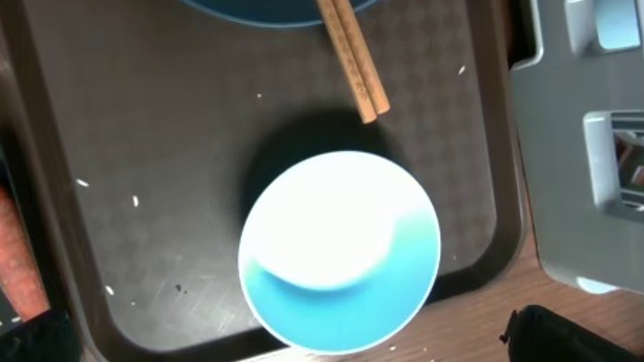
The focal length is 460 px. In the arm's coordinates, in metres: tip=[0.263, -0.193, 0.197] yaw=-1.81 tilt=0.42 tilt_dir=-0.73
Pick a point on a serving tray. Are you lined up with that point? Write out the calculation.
Serving tray: at (187, 168)
Where the gripper would land: (221, 193)
Error right in the image ≈ -0.021 m
Error up in the image ≈ 0.015 m
Image right, in the arm's axes = (cos(yaw), sin(yaw)) = (cos(-1.81), sin(-1.81)) = (-0.237, -0.972)
Image up, in the arm's axes = (-sin(yaw), cos(yaw)) = (0.972, -0.237)
Move = error right * image right + error up * image up = -0.021 * (-0.237, -0.972) + 0.015 * (0.972, -0.237) = (0.020, 0.017) m
Target = tip + move = (0.263, -0.193) + (0.020, 0.017) = (0.283, -0.176) m
Distance to move = sqrt(0.020^2 + 0.017^2) = 0.026 m
Lined up (within 0.02 m)? 0.026 >= 0.02, so no
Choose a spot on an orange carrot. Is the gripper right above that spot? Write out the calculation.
Orange carrot: at (0, 247)
Where the gripper would land: (221, 193)
Error right in the image ≈ -0.121 m
Error up in the image ≈ -0.025 m
Image right, in the arm's axes = (cos(yaw), sin(yaw)) = (cos(-1.81), sin(-1.81)) = (-0.237, -0.972)
Image up, in the arm's axes = (-sin(yaw), cos(yaw)) = (0.972, -0.237)
Move = error right * image right + error up * image up = -0.121 * (-0.237, -0.972) + (-0.025) * (0.972, -0.237) = (0.004, 0.124) m
Target = tip + move = (0.263, -0.193) + (0.004, 0.124) = (0.267, -0.069) m
Distance to move = sqrt(0.004^2 + 0.124^2) = 0.124 m
Lined up (within 0.02 m)? 0.124 >= 0.02, so no
